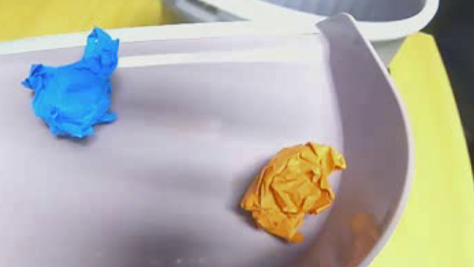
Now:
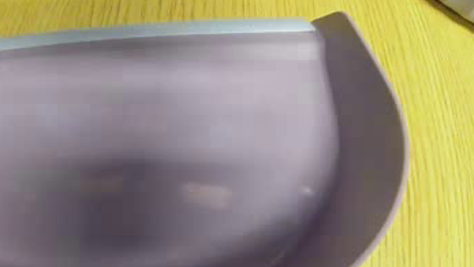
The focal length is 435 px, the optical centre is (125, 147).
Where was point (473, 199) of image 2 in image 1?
out of view
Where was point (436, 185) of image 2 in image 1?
out of view
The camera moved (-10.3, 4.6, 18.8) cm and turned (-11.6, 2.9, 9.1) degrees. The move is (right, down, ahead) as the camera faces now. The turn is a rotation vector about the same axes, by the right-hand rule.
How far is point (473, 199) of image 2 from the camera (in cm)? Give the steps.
Same point in image 1: out of view, so can't triangulate
Estimated depth ≈ 12.9 cm
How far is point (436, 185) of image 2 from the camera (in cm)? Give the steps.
Same point in image 1: out of view, so can't triangulate
Estimated depth ≈ 13.4 cm
